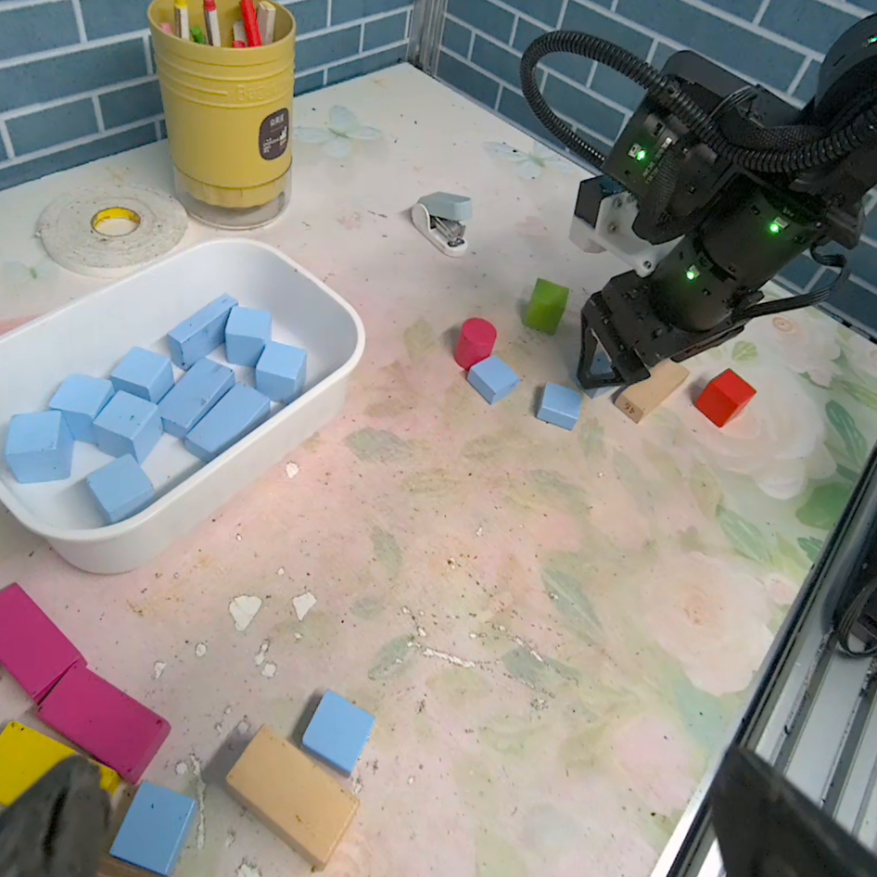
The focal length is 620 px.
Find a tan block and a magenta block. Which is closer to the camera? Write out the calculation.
Tan block: at (279, 781), depth ≈ 29.6 cm
Magenta block: at (7, 623), depth ≈ 33.4 cm
Comparison: 29.6 < 33.4
Closer to the camera: tan block
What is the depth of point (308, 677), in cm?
35.2
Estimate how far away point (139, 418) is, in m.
0.400
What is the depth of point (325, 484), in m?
0.428
